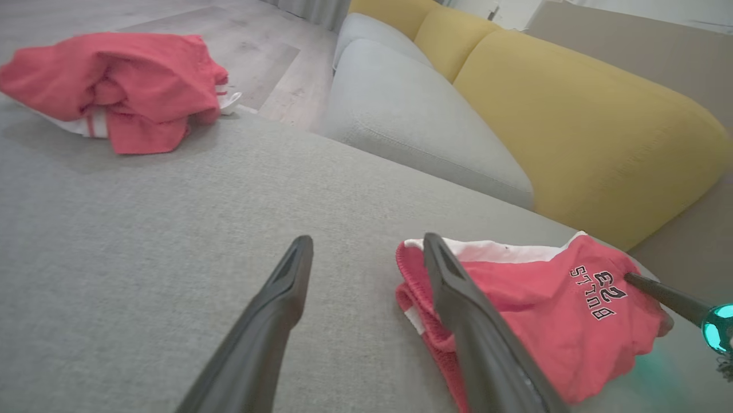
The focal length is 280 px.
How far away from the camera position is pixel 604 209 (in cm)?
67.8

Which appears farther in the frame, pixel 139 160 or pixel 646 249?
pixel 646 249

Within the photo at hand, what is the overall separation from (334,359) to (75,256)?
169mm

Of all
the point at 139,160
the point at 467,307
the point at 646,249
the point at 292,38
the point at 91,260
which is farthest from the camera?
the point at 292,38

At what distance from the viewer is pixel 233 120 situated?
34.2 cm

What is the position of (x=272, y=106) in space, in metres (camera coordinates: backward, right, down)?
(-1.231, -0.417, -0.495)

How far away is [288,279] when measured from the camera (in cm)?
8.2

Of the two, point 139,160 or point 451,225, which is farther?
point 451,225

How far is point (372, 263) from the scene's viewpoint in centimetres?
24.2

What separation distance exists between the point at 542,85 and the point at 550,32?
0.802 meters

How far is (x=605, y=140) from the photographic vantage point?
25.78 inches

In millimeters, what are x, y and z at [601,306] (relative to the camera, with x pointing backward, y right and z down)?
(-271, 235, 88)

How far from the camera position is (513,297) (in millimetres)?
235

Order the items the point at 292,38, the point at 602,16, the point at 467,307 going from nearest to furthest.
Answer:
the point at 467,307 → the point at 602,16 → the point at 292,38

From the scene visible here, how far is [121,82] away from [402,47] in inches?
69.04

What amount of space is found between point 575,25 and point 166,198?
1754 mm

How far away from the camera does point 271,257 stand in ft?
0.686

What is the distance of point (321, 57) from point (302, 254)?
2410 mm

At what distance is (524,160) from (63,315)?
1.010 metres

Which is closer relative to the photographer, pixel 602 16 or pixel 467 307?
pixel 467 307

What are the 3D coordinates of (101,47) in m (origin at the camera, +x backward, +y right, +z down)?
(-0.193, -0.196, -0.126)

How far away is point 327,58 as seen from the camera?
7.213ft

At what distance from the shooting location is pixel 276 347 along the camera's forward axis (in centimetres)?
6.8
